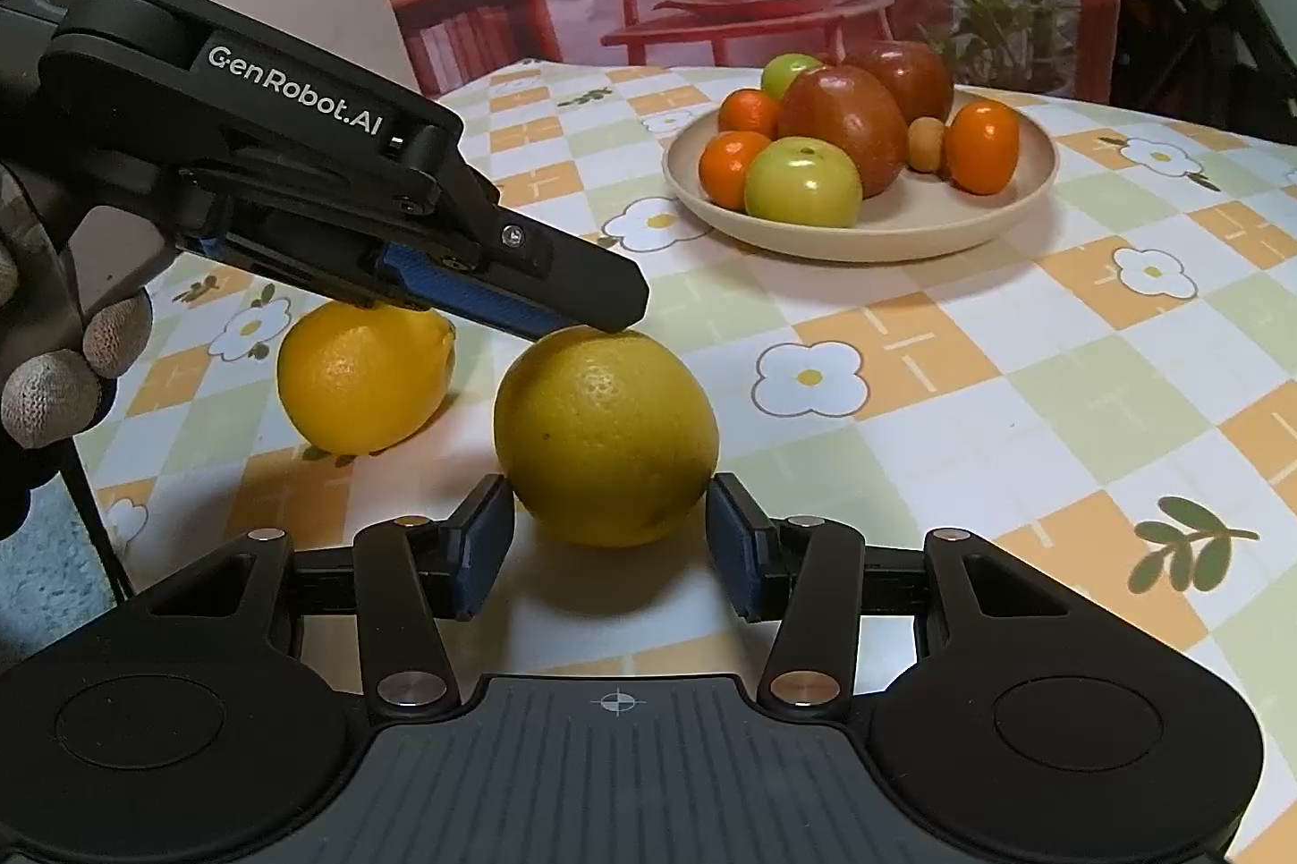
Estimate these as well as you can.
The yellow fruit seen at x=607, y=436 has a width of 45 mm.
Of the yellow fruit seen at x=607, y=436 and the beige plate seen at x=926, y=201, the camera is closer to the yellow fruit.
